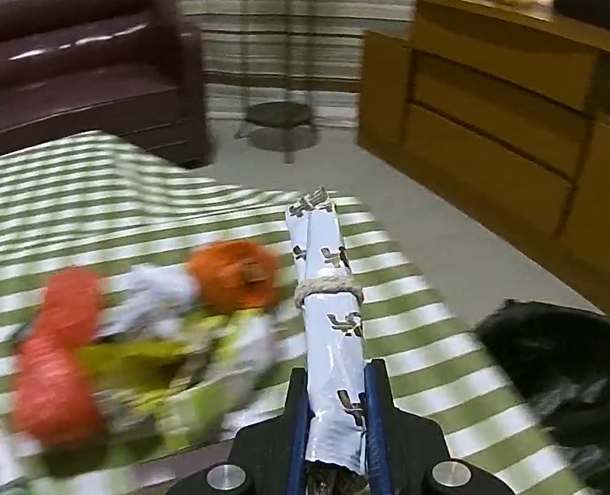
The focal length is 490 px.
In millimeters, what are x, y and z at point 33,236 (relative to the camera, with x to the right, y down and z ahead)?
(-224, -10, 358)

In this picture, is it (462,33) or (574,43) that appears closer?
(574,43)

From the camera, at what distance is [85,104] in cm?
147.3

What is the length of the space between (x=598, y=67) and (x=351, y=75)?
122.4 centimetres

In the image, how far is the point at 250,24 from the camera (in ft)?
6.302

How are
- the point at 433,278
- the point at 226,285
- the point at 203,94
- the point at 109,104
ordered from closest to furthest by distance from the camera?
1. the point at 226,285
2. the point at 433,278
3. the point at 109,104
4. the point at 203,94

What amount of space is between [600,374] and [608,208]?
0.829m

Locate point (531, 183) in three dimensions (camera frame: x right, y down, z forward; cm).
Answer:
(62.4, -18.0, 124.1)

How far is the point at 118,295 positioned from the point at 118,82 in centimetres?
161.4

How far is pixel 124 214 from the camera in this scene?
0.399 metres

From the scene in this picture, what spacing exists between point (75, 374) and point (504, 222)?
54.66 inches

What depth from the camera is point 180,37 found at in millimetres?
1539

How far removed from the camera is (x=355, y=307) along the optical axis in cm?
13.3

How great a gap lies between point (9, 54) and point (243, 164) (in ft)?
3.576

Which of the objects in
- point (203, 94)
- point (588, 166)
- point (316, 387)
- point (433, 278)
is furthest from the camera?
point (203, 94)

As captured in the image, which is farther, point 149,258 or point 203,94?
point 203,94

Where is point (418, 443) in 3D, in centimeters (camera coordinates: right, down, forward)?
(2.1, 3.7, 8.5)

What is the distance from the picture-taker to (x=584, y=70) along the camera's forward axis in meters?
0.951

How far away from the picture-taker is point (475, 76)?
1.302 m

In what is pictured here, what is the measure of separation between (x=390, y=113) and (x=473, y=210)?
0.484 m

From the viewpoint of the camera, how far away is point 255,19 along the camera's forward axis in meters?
1.908

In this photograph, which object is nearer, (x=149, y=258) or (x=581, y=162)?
(x=149, y=258)

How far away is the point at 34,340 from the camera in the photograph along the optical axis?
0.635 ft
